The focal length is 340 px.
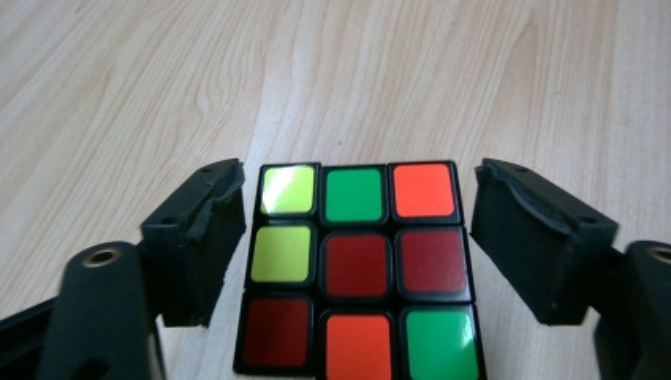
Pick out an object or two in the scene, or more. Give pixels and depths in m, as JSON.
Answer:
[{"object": "cube", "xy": [360, 268], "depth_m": 0.079}]

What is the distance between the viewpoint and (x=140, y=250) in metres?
0.07

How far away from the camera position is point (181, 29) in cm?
22.0

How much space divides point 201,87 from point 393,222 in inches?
6.27

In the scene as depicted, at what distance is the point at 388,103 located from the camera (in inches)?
6.81

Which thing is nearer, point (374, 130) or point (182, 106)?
point (374, 130)

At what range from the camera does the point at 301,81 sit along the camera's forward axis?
0.19m

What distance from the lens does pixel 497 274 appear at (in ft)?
0.44

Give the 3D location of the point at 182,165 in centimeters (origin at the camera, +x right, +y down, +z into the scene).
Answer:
(-7.8, -1.3, 17.5)

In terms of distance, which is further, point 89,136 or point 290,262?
point 89,136

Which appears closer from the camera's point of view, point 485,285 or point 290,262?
point 290,262

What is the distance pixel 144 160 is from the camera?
0.18m

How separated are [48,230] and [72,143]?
5.2 cm

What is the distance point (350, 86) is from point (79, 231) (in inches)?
6.07

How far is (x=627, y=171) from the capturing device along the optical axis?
14.2 centimetres

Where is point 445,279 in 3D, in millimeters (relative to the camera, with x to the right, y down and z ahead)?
(24, 20, 77)

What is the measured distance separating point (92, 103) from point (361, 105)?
16.1cm

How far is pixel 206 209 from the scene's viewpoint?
0.255 ft
